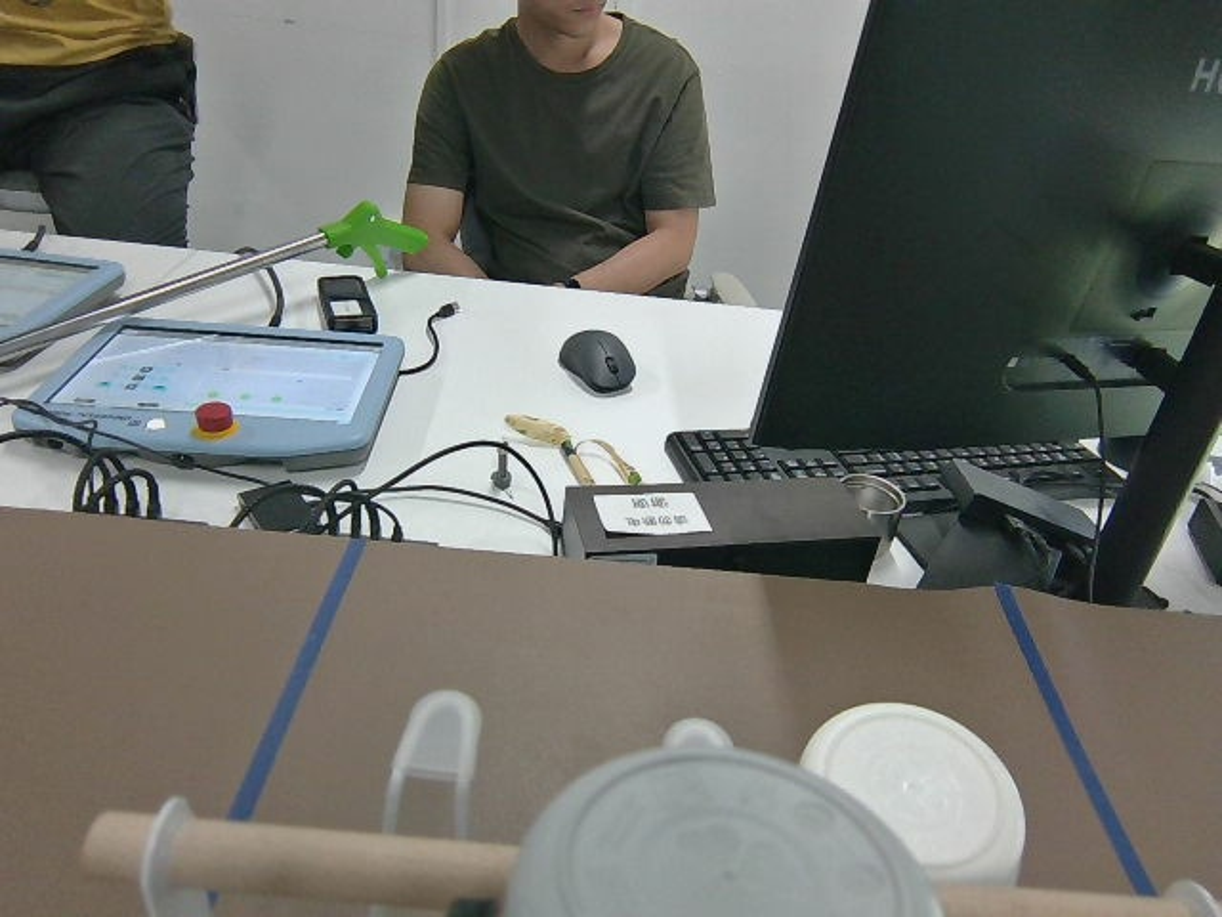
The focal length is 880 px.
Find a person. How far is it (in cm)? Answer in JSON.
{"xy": [566, 136], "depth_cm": 137.2}
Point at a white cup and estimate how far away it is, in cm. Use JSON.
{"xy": [913, 788], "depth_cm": 22.2}
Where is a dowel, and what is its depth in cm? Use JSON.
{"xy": [289, 854], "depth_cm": 18.0}
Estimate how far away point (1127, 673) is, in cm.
50.6
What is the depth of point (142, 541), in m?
0.511
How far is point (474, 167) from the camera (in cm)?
141.9
